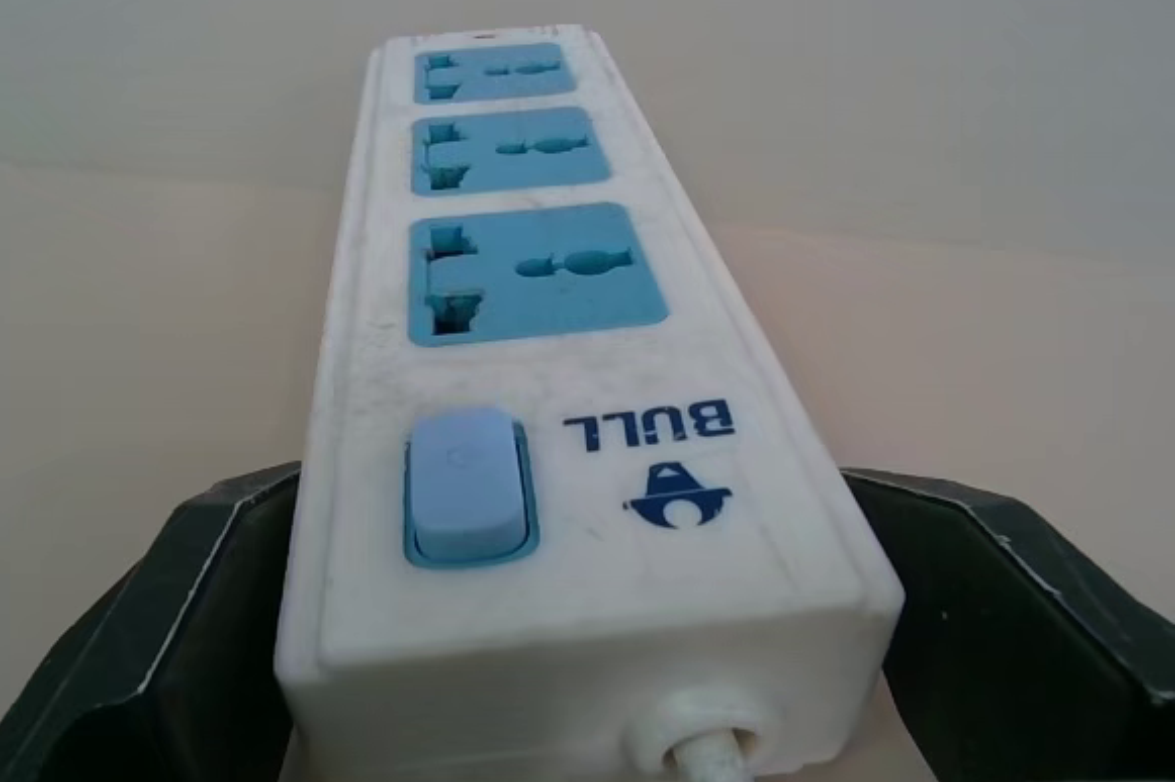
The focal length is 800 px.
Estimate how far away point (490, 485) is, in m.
0.074
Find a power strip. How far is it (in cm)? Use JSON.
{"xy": [583, 548], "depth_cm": 7.2}
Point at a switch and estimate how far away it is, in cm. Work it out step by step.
Position in the image: (468, 502)
Endpoints: (408, 491), (523, 481)
Size in pixels = sqrt((523 - 408)^2 + (491 - 481)^2) = 115 px
Actual size ≈ 1.1 cm
Distance = focal length * actual size / size in pixels = 800 * 1.1 / 115 = 7.7 cm
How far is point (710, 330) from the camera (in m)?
0.094
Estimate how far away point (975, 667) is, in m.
0.071
